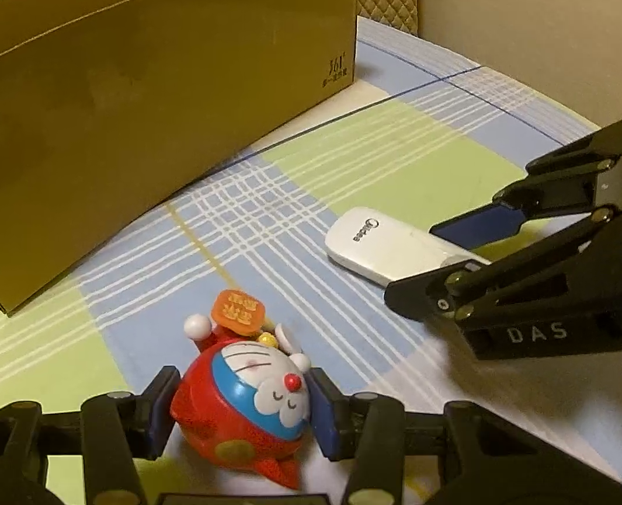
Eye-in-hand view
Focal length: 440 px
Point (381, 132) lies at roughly 32.5 centimetres from the camera.
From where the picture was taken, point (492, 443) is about 8.3 centimetres away.
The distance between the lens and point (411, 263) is 21.4 centimetres.
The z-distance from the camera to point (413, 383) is 18.3 centimetres.
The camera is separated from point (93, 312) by 20.4 centimetres.
